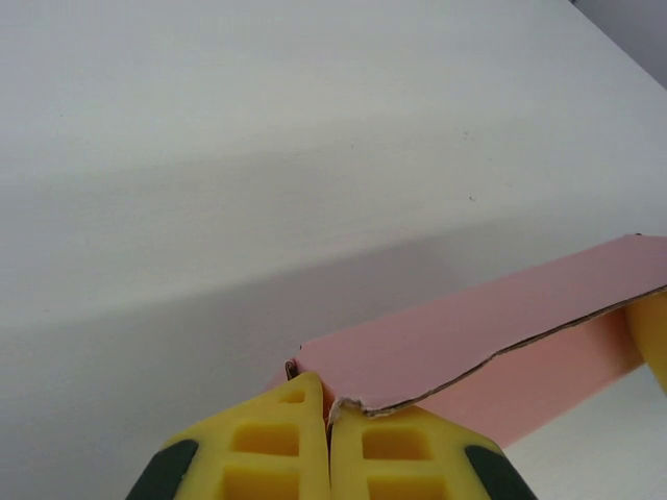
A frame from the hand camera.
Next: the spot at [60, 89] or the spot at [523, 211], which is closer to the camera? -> spot at [60, 89]
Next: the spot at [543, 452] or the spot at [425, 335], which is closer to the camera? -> spot at [425, 335]
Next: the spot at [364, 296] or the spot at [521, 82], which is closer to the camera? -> spot at [364, 296]
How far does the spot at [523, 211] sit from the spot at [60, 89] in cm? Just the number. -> 33.2
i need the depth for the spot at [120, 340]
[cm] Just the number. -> 18.9
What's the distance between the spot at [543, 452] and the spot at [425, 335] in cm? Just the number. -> 16.6
